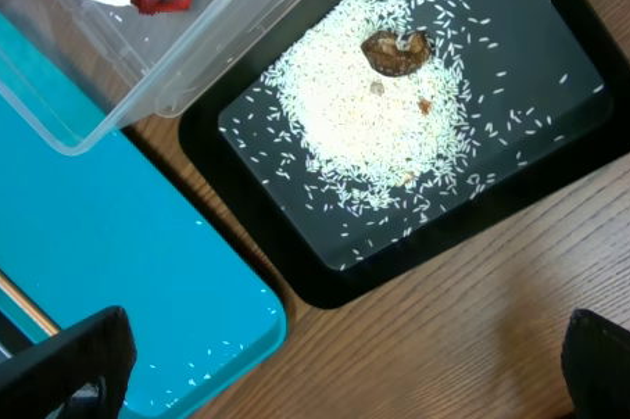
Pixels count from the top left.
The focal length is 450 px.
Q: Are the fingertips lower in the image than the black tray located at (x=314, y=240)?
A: yes
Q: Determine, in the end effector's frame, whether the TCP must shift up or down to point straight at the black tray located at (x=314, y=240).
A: down
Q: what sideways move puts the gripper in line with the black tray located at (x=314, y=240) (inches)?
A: 1 left
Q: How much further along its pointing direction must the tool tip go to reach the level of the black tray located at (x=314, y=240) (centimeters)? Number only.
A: 25
